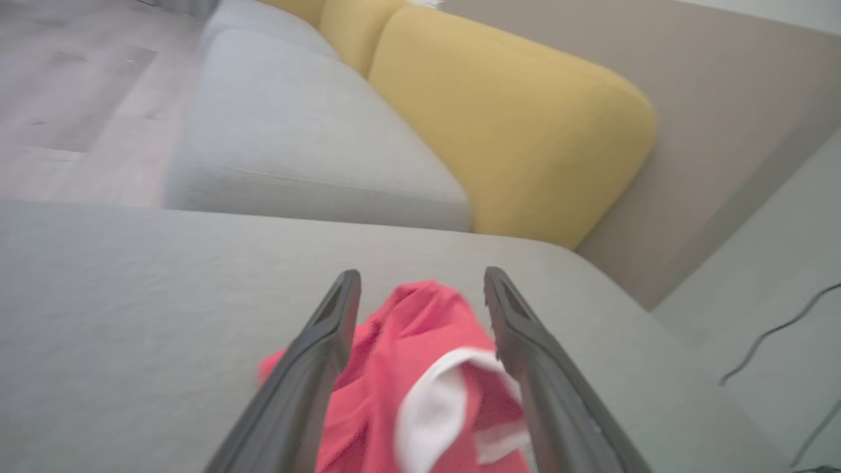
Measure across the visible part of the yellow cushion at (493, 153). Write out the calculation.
Real span ≈ 44.0 cm
Endpoints: (472, 216), (533, 42)
Span in the image = √((533 − 472)² + (216 − 42)²) = 184 px
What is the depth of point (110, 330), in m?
0.187
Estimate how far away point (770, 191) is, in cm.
67.0
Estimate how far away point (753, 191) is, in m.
0.637
